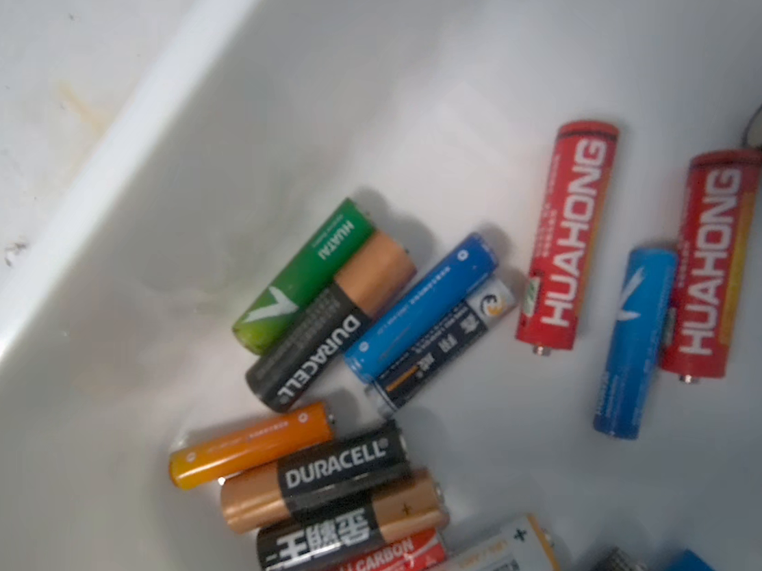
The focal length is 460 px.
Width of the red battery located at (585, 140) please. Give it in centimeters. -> About 1.3 cm
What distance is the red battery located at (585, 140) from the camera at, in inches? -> About 4.3 in
